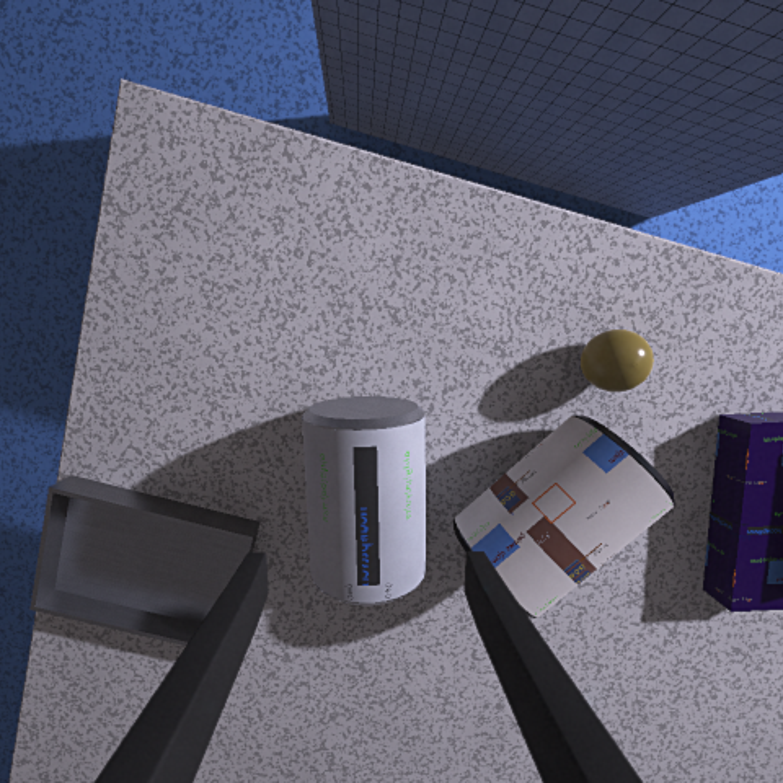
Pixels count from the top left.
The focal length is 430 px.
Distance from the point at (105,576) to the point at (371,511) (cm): 22.3
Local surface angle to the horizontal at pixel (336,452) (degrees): 24
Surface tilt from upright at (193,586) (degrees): 90
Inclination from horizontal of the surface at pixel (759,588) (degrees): 0
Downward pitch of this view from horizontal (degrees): 79
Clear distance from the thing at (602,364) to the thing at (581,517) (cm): 2.1
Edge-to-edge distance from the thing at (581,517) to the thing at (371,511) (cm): 2.0
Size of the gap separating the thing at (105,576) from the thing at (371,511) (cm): 4.1
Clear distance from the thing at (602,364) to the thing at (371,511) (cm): 10.7
